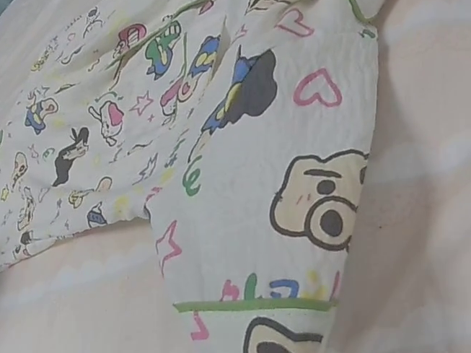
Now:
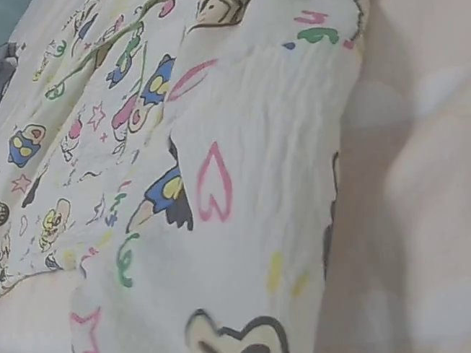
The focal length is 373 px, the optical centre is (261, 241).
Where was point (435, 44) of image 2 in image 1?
[458, 112]
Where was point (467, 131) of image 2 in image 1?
out of view
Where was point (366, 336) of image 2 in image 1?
[427, 338]
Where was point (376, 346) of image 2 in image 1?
[435, 346]
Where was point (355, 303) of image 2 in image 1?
[417, 314]
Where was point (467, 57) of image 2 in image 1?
out of view
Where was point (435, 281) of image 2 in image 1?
out of view
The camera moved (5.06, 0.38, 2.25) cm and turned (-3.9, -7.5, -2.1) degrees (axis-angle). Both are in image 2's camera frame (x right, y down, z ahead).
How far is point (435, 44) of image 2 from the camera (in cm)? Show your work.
In image 1: (458, 112)
Lens distortion: too large to triangulate
Estimated depth: about 11.3 cm
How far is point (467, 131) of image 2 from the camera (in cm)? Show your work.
In image 1: out of view, so can't triangulate
Estimated depth: about 10.1 cm
